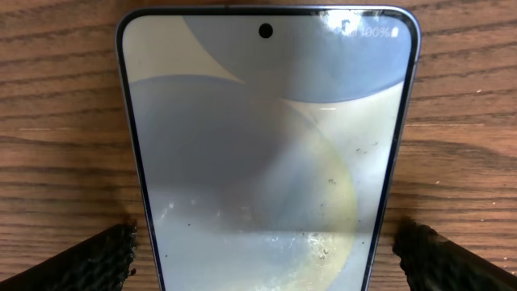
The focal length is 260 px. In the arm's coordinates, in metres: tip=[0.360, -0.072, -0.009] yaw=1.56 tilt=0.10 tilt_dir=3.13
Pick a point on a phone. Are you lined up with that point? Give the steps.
Phone: at (268, 87)
Where the gripper would land: (256, 238)
Error right in the picture: about 0.003 m
Error up in the picture: about 0.055 m
Picture right, in the arm's axes = (cos(yaw), sin(yaw)) = (cos(1.56), sin(1.56)) = (0.011, 1.000)
Picture up, in the arm's axes = (-sin(yaw), cos(yaw)) = (-1.000, 0.011)
Move = error right * picture right + error up * picture up = 0.003 * (0.011, 1.000) + 0.055 * (-1.000, 0.011) = (-0.055, 0.004) m
New position = tip + move = (0.360, -0.072) + (-0.055, 0.004) = (0.305, -0.068) m
Distance to move = sqrt((-0.055)^2 + 0.004^2) = 0.055 m
Lined up (within 0.02 m)? 0.055 >= 0.02, so no
